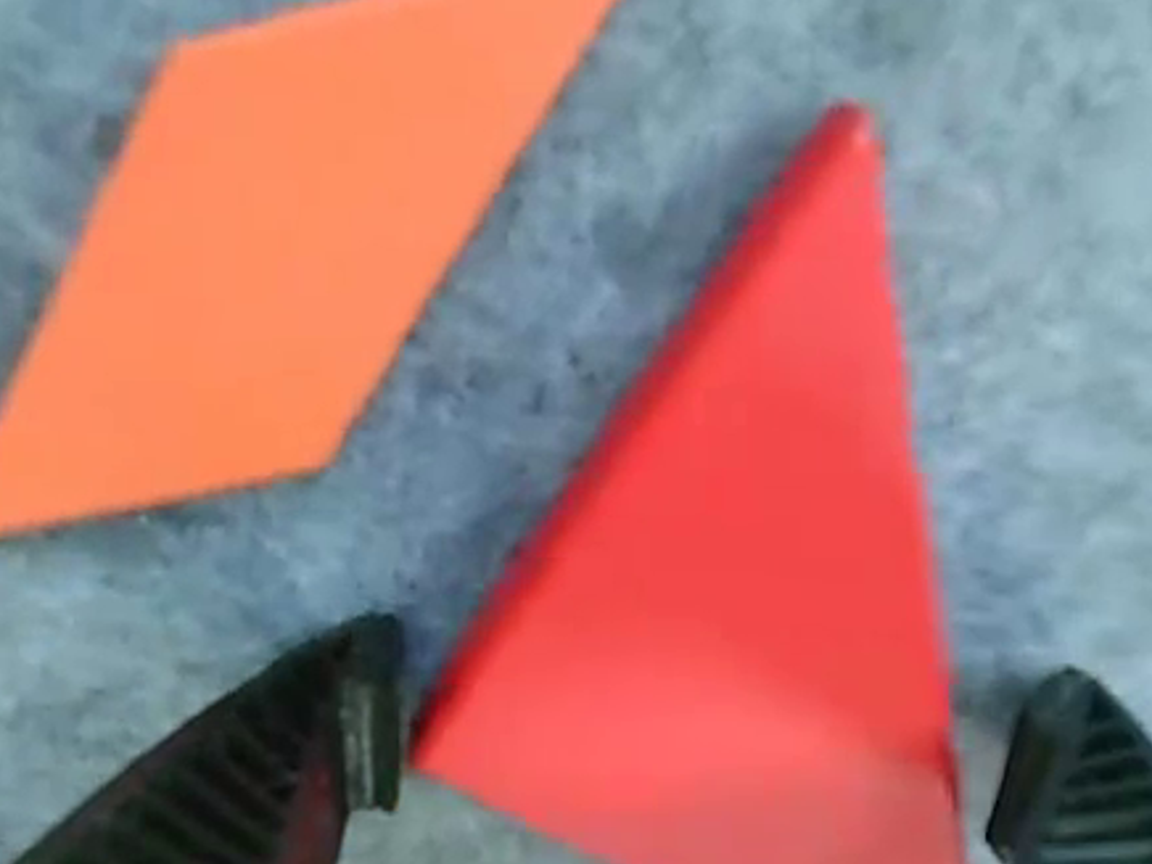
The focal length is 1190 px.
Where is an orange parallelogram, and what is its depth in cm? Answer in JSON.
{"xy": [315, 159], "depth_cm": 8.7}
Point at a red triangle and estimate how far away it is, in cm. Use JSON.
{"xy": [696, 688], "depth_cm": 10.6}
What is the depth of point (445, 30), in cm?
8.3
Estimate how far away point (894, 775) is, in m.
0.109
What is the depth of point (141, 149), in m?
0.088
